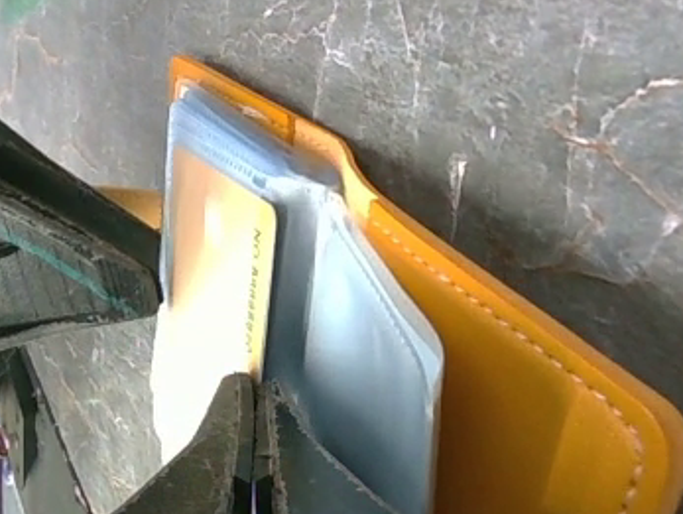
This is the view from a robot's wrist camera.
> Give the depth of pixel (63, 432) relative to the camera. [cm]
The depth is 36.4 centimeters.
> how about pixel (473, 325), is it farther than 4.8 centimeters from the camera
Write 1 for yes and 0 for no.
1
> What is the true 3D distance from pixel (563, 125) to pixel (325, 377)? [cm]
It comes to 5.6 centimeters.
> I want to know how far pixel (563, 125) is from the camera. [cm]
Close to 10.3 centimeters.
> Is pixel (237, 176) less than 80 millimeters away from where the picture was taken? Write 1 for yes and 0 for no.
0
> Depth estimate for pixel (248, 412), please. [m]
Roughly 0.120 meters.
